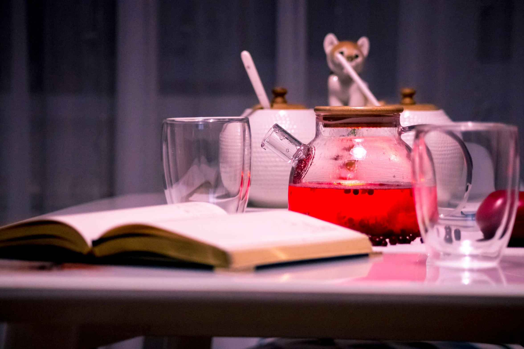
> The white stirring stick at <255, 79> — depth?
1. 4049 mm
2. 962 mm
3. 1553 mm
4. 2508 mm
2
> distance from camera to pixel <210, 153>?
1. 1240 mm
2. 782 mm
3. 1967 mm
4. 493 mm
2
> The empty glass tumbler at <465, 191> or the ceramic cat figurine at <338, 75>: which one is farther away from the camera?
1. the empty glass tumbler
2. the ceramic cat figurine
2
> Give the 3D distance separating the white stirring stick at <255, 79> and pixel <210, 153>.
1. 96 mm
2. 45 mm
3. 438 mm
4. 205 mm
4
